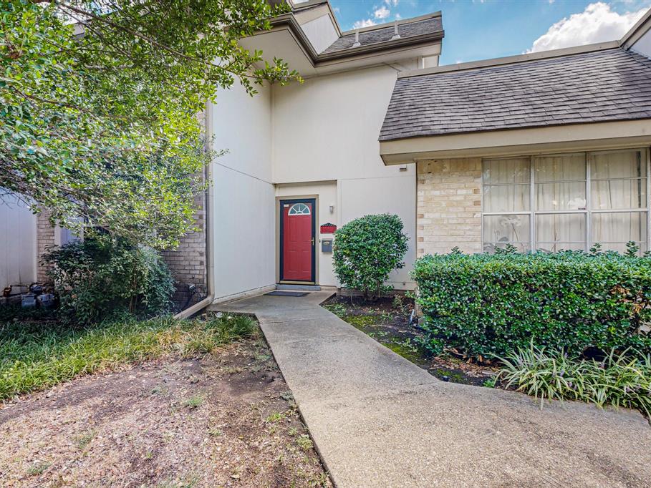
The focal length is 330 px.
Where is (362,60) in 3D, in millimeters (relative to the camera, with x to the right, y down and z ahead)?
(914, -4624, 8290)

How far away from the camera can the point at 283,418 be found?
274 cm

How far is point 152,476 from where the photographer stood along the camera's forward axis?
2.12 m

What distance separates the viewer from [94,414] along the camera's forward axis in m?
2.85

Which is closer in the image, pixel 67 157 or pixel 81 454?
pixel 81 454

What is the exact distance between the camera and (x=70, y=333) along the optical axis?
4.86m

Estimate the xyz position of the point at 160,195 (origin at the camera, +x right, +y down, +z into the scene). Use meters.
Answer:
(-2.32, -0.68, 4.56)

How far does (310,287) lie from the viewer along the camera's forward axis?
29.8 ft

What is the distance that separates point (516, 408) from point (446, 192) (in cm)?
352

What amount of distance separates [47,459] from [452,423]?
297 centimetres

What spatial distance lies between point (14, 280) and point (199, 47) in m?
7.41

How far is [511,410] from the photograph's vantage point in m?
2.78

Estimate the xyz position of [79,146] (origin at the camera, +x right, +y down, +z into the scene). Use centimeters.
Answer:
(-235, -93, 309)

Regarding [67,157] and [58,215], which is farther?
[58,215]

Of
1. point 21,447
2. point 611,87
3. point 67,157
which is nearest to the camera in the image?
point 21,447

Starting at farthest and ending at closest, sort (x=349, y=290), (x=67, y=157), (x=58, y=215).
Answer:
(x=349, y=290)
(x=58, y=215)
(x=67, y=157)

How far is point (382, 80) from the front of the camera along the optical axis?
27.9 ft

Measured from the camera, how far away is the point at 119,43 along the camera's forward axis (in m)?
3.92

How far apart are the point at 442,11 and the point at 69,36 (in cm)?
909

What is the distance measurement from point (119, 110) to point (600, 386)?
5.77 m

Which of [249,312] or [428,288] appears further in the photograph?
[249,312]

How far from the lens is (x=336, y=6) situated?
33.4 feet

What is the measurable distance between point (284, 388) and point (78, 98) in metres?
3.78
